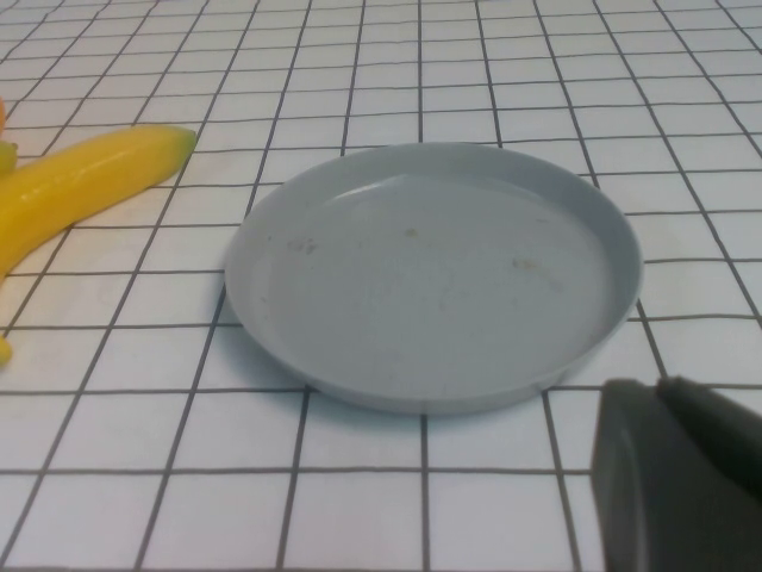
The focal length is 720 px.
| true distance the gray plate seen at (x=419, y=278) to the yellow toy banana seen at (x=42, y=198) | 0.197 m |
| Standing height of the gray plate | 0.019 m |
